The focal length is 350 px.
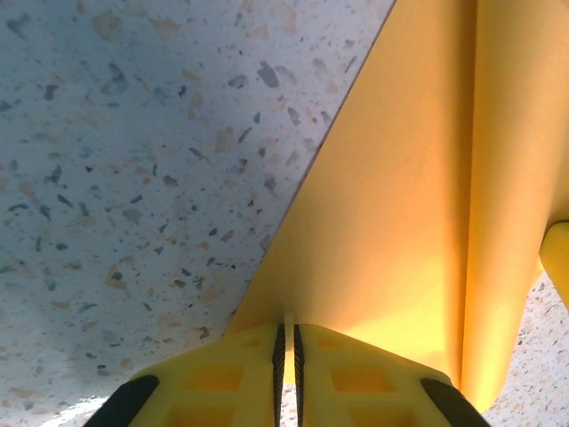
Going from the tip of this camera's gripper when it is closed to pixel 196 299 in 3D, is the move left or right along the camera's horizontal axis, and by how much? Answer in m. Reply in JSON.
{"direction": "left", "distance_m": 0.022}

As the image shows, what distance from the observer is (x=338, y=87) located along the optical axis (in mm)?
71

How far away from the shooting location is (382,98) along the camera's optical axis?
2.93 inches

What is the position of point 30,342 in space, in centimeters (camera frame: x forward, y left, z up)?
(7.2, 5.3, -2.7)

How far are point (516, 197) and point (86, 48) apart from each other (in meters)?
0.103

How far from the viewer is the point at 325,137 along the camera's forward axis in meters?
0.075

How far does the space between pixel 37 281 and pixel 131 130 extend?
0.117 ft

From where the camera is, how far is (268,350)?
0.073 m

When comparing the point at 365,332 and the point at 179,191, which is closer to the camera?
the point at 179,191

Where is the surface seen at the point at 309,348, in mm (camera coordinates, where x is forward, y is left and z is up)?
(73, -5, -29)

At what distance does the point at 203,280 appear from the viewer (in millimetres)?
79

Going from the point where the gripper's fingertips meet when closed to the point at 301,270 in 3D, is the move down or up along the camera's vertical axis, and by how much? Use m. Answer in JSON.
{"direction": "up", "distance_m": 0.020}

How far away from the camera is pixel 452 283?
10.4cm

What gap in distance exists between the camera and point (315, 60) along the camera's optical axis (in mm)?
68

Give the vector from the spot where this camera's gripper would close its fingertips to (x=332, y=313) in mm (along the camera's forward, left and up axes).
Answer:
(1, -12, 7)

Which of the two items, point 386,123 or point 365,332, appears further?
point 365,332

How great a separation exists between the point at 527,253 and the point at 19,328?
0.130 metres

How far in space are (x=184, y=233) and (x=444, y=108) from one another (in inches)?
2.56

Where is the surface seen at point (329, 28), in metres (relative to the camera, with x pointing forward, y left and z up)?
(0.066, -0.009, 0.035)

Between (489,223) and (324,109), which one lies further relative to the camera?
(489,223)

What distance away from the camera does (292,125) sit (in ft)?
0.234

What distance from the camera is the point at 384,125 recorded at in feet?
0.252

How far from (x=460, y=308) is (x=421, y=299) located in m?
0.018

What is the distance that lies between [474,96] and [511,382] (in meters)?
0.127

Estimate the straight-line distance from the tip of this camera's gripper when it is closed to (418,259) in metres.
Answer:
0.042
